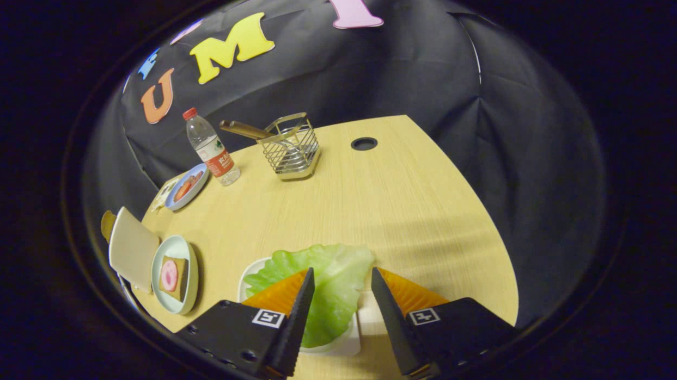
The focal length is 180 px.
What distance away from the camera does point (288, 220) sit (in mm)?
249

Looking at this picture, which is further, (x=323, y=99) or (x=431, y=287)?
(x=323, y=99)

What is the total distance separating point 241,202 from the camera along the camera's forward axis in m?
0.308

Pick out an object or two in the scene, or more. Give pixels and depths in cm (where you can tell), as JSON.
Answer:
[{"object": "gold-handled utensil", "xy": [244, 129], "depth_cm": 20.5}, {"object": "blue plate", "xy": [187, 186]}, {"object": "greens", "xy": [322, 278], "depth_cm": 14.8}, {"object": "brown bread slice", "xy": [181, 272]}, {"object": "wire rack", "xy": [291, 147]}, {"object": "light wooden worktop", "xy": [382, 212], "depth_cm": 22.7}]

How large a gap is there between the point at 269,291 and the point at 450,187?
10.91 inches

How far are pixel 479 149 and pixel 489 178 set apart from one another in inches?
5.29

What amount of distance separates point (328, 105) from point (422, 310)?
0.645 m

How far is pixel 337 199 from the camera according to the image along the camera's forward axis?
0.262 metres

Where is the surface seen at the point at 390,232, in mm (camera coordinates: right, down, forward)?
(63, 59, 199)

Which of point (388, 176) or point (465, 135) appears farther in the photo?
point (465, 135)

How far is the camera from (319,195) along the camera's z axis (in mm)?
277

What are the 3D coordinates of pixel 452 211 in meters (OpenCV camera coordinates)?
(0.155, 0.032, 0.201)

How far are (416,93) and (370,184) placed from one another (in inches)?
19.31

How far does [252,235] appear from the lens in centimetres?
23.9

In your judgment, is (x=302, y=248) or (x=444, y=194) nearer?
(x=302, y=248)

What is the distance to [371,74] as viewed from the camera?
0.455m

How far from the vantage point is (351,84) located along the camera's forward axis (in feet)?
1.608

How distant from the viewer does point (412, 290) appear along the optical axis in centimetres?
9.2
